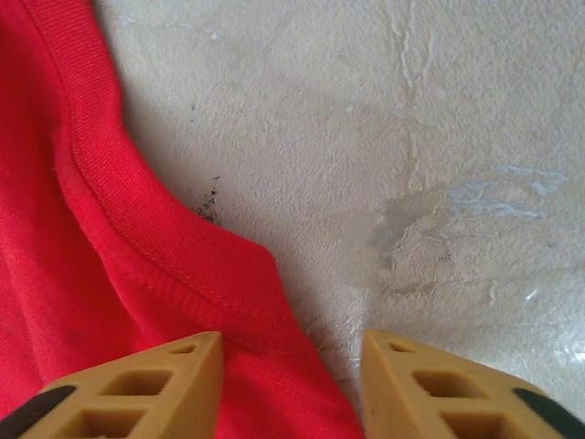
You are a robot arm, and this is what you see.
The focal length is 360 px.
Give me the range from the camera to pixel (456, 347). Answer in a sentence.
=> It's 93 mm away.
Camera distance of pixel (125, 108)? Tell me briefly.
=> Maybe 107 mm.
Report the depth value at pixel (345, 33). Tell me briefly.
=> 85 mm.
